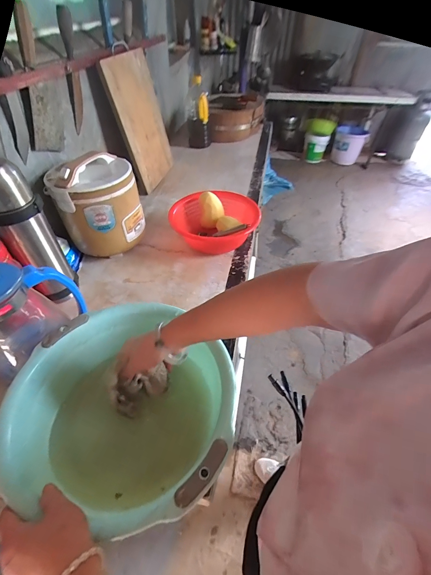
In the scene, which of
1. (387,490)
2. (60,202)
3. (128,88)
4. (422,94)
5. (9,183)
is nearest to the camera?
(387,490)

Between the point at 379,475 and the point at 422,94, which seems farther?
the point at 422,94

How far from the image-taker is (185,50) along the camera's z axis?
1944 millimetres

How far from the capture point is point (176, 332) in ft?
1.29

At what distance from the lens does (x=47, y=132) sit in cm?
68.2

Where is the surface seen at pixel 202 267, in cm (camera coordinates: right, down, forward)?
(-3.3, -5.2, 73.4)

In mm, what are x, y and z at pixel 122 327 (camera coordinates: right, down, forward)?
(-171, 74, 513)

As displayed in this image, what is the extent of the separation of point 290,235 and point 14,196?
6.499 ft

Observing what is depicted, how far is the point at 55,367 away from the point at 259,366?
110.0cm

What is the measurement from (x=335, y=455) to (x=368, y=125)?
278.5cm

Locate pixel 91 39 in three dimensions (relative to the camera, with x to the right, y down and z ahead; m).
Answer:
(-0.384, -0.770, 0.864)

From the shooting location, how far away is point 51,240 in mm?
606

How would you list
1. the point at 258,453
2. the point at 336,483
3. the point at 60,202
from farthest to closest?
1. the point at 258,453
2. the point at 60,202
3. the point at 336,483

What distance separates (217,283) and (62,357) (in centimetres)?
38.2

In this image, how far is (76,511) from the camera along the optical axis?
11.75 inches

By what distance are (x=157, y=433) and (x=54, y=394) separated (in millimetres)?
179

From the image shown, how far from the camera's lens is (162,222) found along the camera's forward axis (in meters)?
0.93

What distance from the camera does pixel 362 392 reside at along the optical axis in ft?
0.70

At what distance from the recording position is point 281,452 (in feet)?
3.85

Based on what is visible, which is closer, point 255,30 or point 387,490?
point 387,490

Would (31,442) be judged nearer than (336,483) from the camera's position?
No

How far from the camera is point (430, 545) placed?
143 millimetres

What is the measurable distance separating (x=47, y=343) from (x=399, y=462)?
0.49m
